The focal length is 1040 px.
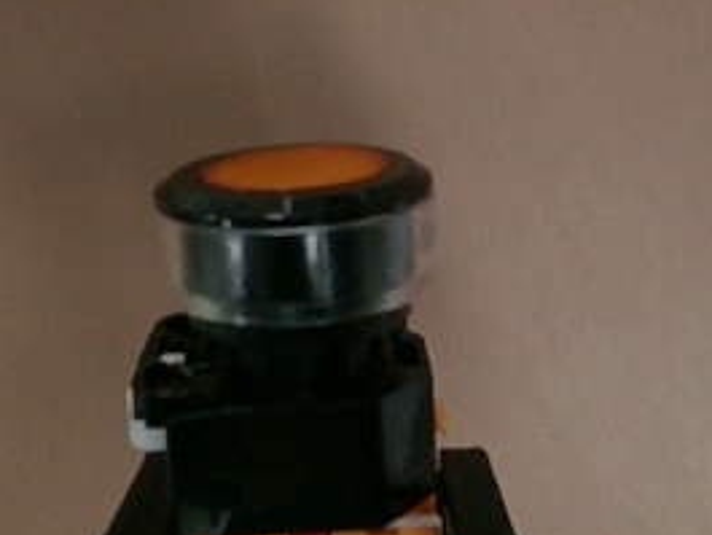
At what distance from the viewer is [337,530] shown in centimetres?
13.4

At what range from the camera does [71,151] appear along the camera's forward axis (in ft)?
1.116

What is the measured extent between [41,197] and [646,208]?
0.639 feet

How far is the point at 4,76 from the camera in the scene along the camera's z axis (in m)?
0.340

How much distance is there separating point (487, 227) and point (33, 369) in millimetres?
153

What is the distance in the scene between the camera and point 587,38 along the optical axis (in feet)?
1.069

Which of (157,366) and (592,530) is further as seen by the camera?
(592,530)

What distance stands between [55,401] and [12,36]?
120 millimetres

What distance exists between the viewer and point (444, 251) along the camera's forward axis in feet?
1.092

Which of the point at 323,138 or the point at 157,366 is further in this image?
the point at 323,138

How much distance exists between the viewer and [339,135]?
33.4cm

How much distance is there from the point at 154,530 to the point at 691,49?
24.9cm

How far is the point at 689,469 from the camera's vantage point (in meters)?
0.332

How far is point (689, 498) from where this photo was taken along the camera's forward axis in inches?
13.08

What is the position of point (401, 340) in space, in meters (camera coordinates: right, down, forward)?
(0.006, 0.009, 0.139)

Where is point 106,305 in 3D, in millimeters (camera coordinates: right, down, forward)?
(-80, 11, 342)

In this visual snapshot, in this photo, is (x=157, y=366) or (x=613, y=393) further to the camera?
(x=613, y=393)

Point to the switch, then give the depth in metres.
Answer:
(296, 329), 0.126 metres
